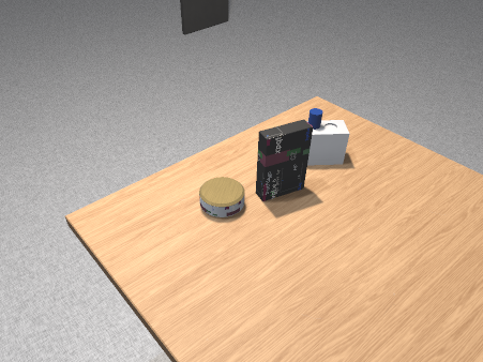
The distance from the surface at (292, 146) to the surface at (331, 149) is 15.4 cm.
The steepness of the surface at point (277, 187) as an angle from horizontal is 90 degrees.
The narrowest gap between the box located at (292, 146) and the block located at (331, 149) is 5.3 cm.
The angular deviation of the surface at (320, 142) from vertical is 0 degrees.
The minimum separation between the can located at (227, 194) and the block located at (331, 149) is 16.2 cm.
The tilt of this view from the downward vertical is 51 degrees.
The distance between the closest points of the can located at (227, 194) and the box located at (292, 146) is 3.0 cm.
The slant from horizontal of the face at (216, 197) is 1 degree.
